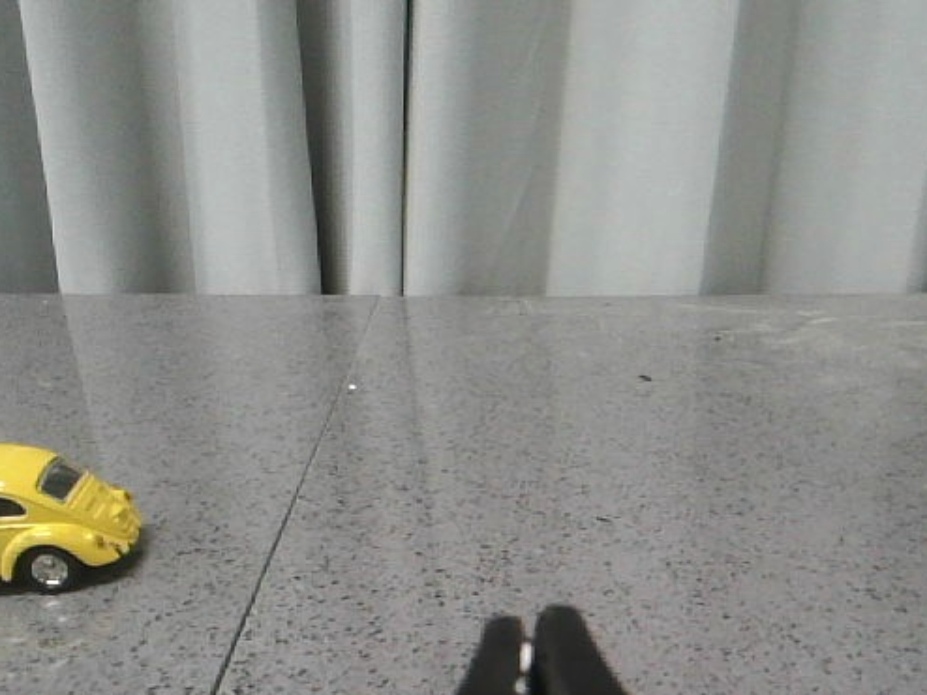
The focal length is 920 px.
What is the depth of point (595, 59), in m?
0.65
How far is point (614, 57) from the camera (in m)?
0.65
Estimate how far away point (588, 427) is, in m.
0.45
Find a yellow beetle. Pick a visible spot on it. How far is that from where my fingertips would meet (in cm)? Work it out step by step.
Where the fingertips would meet: pixel (549, 682), depth ≈ 11.7 cm
Yellow beetle: pixel (15, 511), depth ≈ 30.4 cm
Ahead = object depth − fingertip depth = 30.4 − 11.7 = 18.7 cm
Right of the fingertips ≈ -16.9 cm
Down from the fingertips ≈ -0.5 cm
Total distance = √(ahead² + right² + down²) = √(18.7² + (-16.9)² + (-0.5)²) = 25.2 cm
